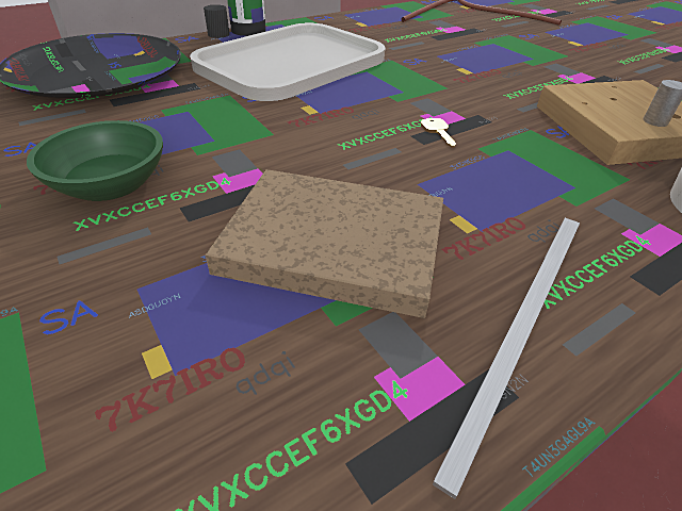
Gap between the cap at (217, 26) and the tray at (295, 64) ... 50 mm
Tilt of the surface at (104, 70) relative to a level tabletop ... 0 degrees
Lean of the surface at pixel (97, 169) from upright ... 90 degrees
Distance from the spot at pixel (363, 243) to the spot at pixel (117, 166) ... 198 mm
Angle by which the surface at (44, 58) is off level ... 23 degrees
